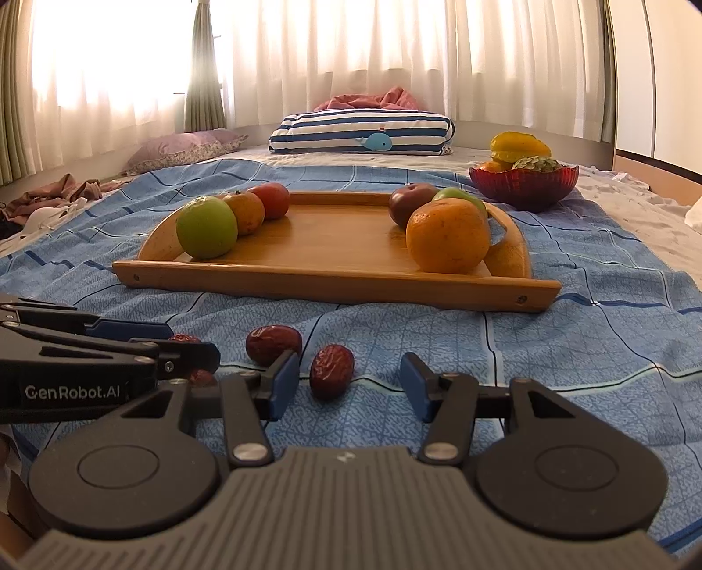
Comparing the spot at <241, 149> and the spot at <478, 400>, the smaller distance from the camera belongs to the spot at <478, 400>.
The spot at <335, 419> has a depth from the camera of fourteen centimetres.
Depth-wise, of the spot at <304, 55> and the spot at <94, 190>, the nearer is the spot at <94, 190>.
In camera coordinates, the spot at <546, 216> has a depth of forty-five centimetres.
The direct distance between the spot at <335, 419> and the spot at <304, 55> works out to one hundred eighty-seven centimetres.
